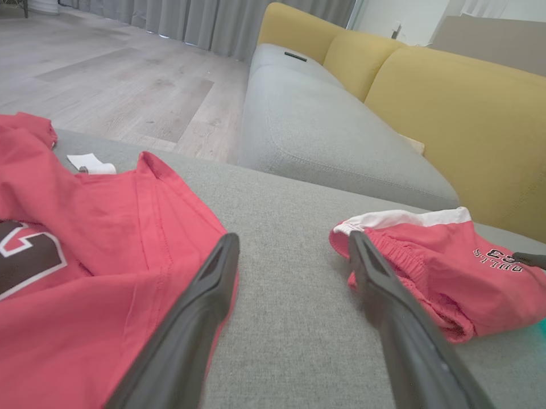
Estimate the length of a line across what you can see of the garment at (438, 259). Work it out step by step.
True size ≈ 15.7 cm
Opposite edges: (378, 211), (522, 326)
Size in pixels = √((522 − 378)² + (326 − 211)²) = 184 px
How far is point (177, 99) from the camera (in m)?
1.565
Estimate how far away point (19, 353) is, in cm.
12.9
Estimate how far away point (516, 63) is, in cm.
105.4
